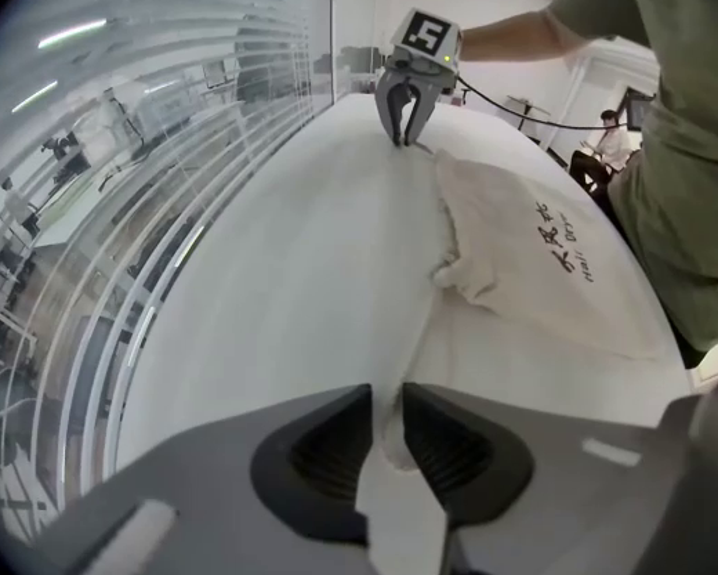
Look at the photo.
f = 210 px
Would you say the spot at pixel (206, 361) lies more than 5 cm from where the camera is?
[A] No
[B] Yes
B
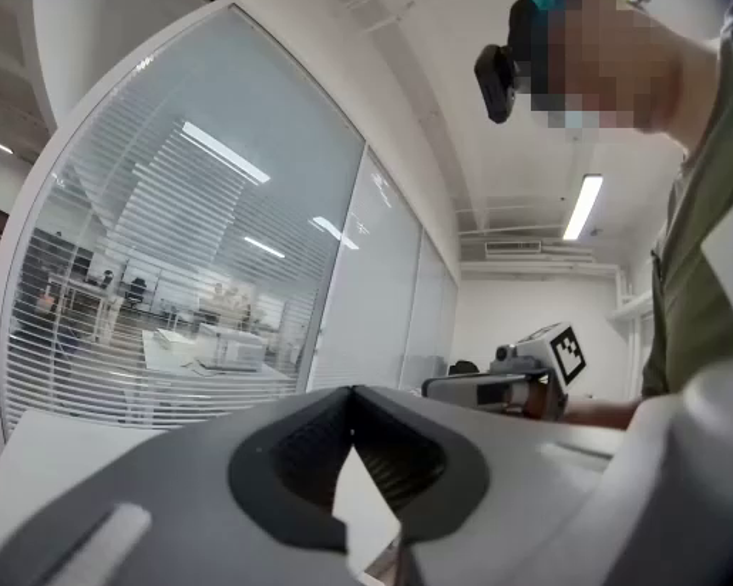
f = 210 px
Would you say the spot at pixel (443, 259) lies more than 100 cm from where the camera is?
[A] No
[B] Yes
B
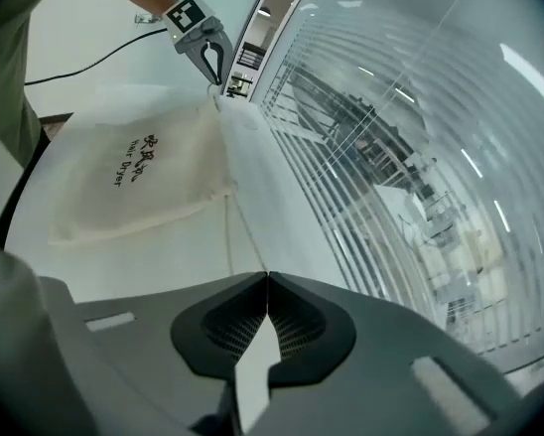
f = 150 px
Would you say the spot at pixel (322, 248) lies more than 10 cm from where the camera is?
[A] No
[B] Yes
B
